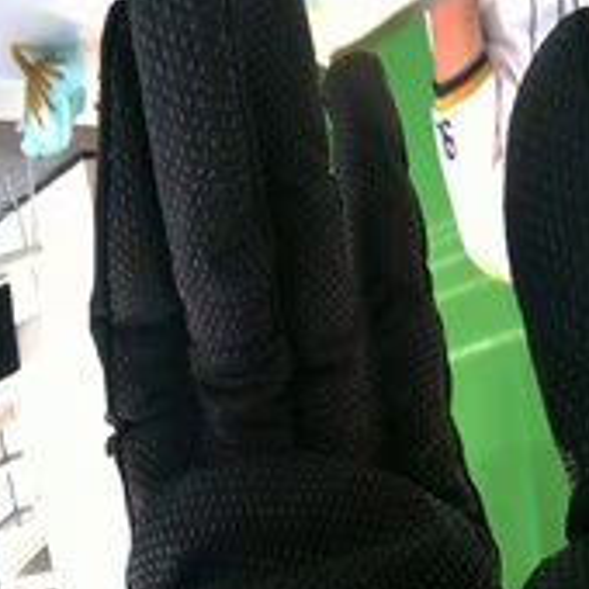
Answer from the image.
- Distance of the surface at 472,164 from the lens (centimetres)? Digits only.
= 70
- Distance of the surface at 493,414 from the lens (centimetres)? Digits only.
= 106
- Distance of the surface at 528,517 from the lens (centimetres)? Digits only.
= 107
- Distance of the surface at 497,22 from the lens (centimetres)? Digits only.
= 67
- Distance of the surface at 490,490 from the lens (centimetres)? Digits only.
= 108
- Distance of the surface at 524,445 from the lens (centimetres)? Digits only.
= 105
